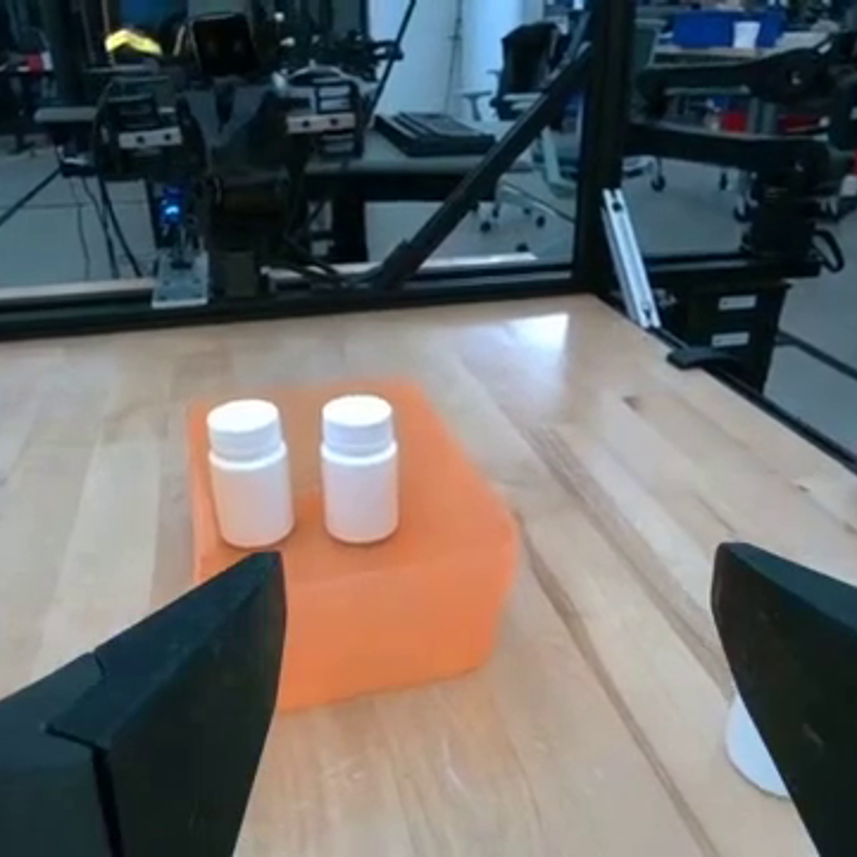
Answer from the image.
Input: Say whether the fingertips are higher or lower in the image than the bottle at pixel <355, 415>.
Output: Lower
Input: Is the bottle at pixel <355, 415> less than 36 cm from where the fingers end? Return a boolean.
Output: True
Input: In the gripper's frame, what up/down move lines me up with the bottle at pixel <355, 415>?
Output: 6.6 cm down
